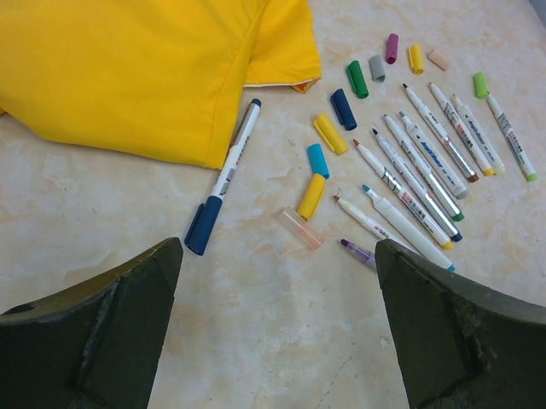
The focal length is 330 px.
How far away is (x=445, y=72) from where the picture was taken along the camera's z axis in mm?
432

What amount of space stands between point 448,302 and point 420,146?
0.298 m

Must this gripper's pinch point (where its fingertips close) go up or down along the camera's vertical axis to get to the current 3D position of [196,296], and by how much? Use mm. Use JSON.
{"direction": "down", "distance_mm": 40}

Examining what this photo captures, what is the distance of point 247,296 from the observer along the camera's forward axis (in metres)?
0.226

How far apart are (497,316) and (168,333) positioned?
7.11 inches

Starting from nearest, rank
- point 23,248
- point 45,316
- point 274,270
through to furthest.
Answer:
point 45,316 < point 23,248 < point 274,270

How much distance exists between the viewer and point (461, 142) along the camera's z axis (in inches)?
15.30

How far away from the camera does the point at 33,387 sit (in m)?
0.064

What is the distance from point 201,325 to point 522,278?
33.1 cm

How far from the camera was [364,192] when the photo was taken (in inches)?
11.84

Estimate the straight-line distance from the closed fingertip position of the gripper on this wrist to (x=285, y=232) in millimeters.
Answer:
106

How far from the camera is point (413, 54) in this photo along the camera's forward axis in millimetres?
405

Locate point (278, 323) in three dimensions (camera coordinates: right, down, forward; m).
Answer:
(0.001, 0.081, 0.227)

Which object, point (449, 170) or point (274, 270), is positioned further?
point (449, 170)

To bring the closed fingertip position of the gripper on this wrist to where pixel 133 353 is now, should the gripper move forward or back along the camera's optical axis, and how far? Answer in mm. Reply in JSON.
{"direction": "back", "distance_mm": 48}

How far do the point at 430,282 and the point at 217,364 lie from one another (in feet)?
0.507

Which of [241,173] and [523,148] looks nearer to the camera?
[241,173]

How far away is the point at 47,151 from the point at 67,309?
0.178m

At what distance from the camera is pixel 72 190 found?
0.680ft

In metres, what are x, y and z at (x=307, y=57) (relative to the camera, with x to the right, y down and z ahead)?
(0.027, -0.133, 0.298)

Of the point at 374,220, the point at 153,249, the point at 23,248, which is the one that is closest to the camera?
the point at 153,249

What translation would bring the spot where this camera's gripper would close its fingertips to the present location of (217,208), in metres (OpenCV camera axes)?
(-0.042, -0.017, 0.081)

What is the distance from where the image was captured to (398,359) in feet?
0.400

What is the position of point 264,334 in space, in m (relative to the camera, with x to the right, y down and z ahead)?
(-0.009, 0.086, 0.221)

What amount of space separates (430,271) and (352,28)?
1.204 ft

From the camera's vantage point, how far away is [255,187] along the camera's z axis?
0.851 ft

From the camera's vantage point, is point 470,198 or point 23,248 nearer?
point 23,248
